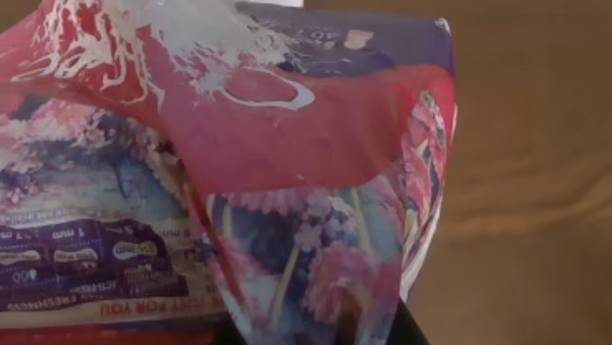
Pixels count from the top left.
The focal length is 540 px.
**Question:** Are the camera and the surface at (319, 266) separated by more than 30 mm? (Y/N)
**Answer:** Y.

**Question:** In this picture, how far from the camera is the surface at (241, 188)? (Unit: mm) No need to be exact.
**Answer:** The surface at (241, 188) sits about 76 mm away.

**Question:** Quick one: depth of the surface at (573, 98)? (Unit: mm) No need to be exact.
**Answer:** It's roughly 496 mm from the lens.

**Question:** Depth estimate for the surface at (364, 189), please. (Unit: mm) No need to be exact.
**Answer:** Close to 79 mm.

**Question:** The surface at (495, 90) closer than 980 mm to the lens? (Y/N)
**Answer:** Y.

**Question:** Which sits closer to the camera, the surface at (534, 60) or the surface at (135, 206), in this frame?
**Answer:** The closer one is the surface at (135, 206).

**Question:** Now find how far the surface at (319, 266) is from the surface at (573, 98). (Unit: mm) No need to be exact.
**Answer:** 497 mm

